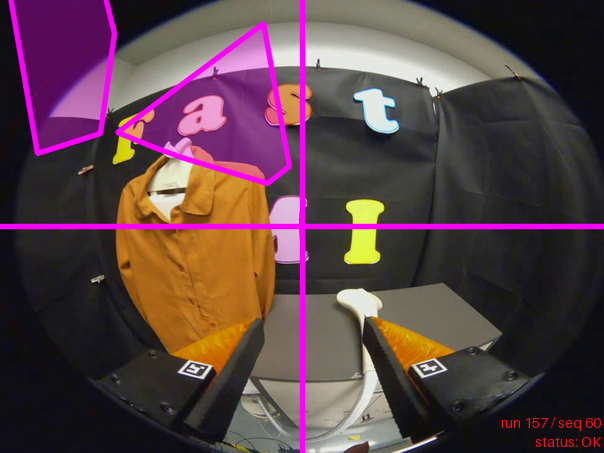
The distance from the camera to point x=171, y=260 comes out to 40.1 cm.
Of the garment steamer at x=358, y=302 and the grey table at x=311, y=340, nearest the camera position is the grey table.
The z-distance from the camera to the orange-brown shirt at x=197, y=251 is 40.1 cm.
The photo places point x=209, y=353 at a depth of 8.5 cm.
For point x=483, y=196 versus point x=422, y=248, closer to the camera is point x=483, y=196.
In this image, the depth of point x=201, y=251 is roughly 40.1 cm.
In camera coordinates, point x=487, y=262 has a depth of 57.1 cm.
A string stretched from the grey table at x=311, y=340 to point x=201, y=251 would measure 30.9 cm.
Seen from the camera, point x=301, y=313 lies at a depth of 44.6 cm.
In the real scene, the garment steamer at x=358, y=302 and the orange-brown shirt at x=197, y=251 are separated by 37.2 cm, point to point.
